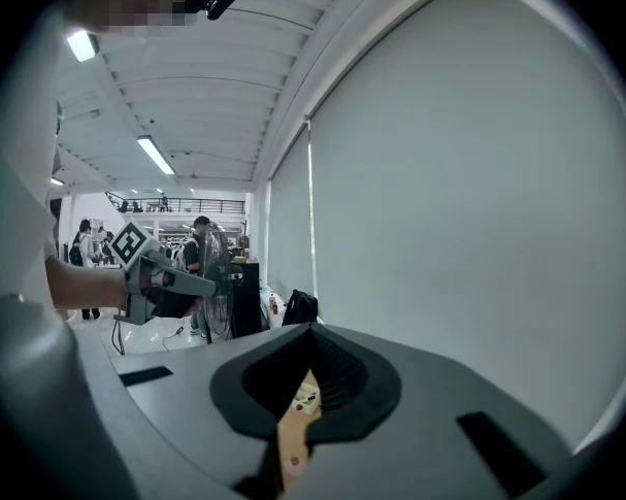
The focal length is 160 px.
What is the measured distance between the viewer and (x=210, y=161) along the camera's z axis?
99.46 inches

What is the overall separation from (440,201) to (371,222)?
359 millimetres

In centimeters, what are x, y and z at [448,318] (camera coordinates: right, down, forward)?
(47.3, 24.0, 42.4)

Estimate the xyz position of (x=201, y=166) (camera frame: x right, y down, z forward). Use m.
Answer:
(-2.304, -1.725, 2.619)

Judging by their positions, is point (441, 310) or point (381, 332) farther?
point (381, 332)

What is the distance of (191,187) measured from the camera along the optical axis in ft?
9.944

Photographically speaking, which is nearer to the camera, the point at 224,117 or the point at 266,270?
the point at 224,117

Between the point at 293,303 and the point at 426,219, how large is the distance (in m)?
1.298

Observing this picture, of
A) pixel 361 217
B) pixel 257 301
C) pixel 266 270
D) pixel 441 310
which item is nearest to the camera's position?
pixel 441 310

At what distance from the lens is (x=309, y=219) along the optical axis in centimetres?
141.1

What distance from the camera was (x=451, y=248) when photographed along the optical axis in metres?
0.431

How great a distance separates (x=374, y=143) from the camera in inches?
28.20

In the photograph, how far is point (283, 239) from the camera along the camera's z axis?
208.7 cm

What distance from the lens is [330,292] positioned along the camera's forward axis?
1.141 meters

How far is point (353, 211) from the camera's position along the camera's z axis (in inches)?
35.81

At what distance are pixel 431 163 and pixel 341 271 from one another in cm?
77.2

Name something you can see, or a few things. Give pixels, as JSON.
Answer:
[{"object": "container", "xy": [305, 396]}]

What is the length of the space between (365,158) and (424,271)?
67.2cm
